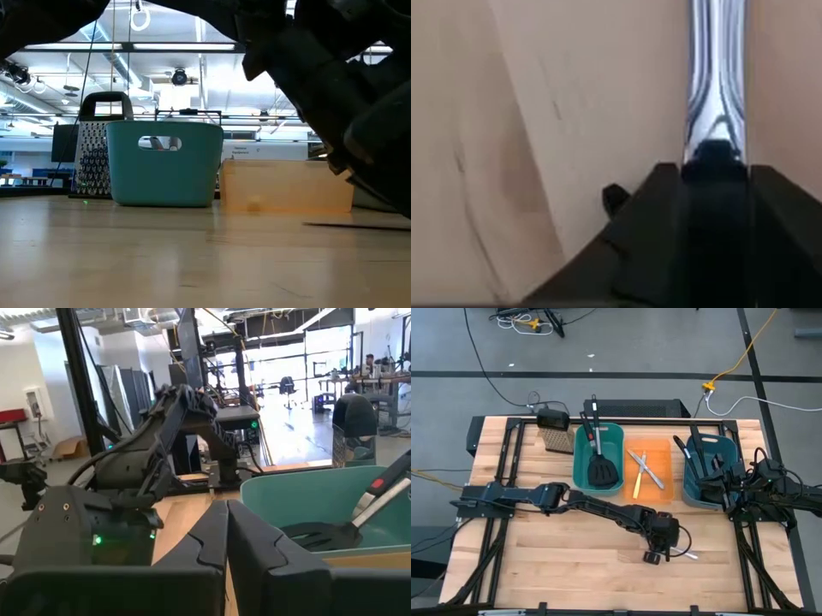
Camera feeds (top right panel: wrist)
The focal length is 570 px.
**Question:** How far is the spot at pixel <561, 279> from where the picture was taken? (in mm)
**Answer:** 66 mm

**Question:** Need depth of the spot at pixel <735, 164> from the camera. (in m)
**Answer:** 0.102 m

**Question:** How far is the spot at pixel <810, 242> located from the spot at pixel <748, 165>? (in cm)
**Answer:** 3.9 cm

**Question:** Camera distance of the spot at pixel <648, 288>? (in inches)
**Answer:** 2.5 in

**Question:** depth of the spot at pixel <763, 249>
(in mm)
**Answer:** 86 mm

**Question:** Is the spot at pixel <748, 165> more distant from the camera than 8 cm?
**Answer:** yep

